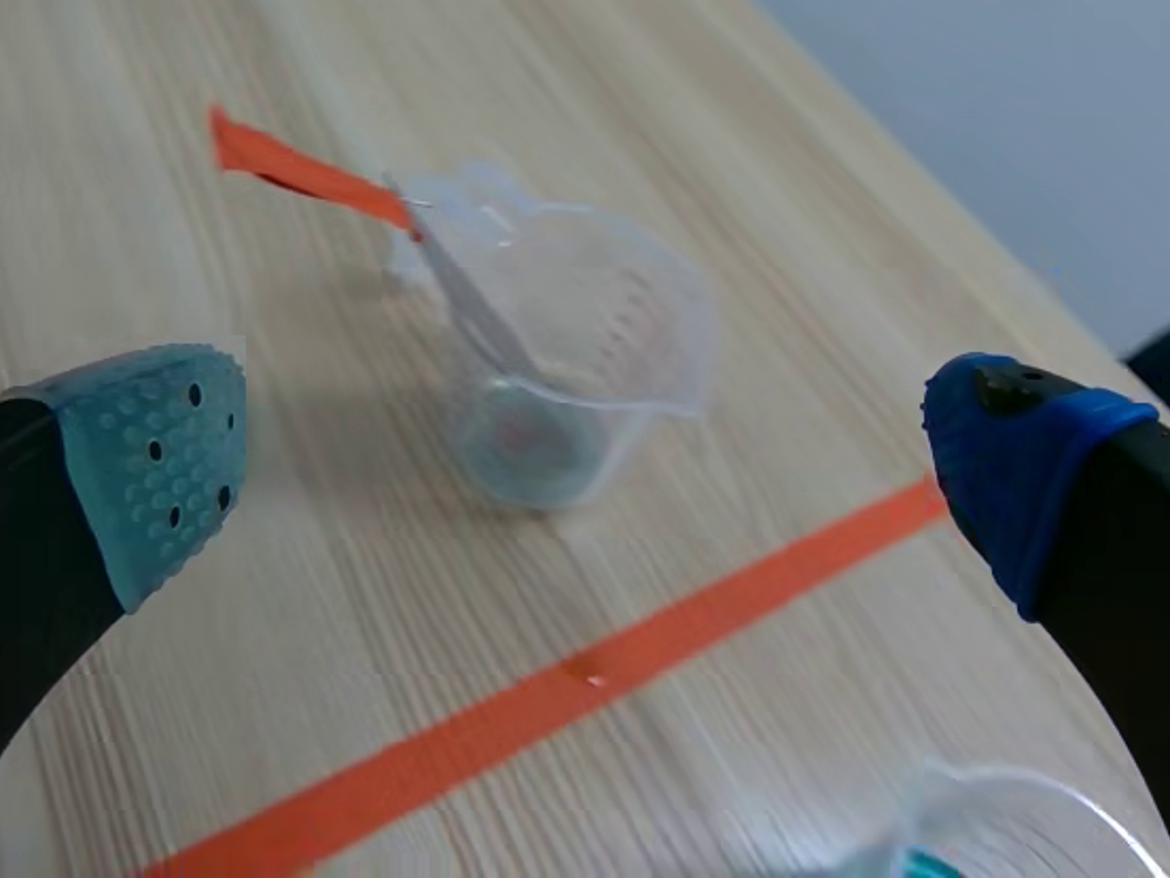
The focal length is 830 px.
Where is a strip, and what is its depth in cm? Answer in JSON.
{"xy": [335, 813], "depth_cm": 23.3}
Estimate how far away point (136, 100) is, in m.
0.39
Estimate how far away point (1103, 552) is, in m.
0.08
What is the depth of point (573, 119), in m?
0.49
